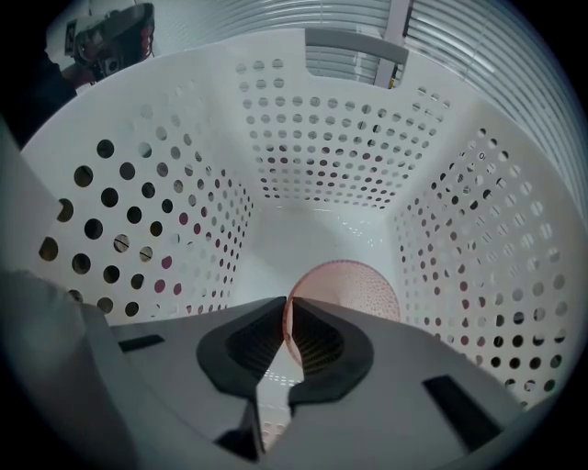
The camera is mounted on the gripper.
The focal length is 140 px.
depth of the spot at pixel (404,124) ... 21.0 centimetres.
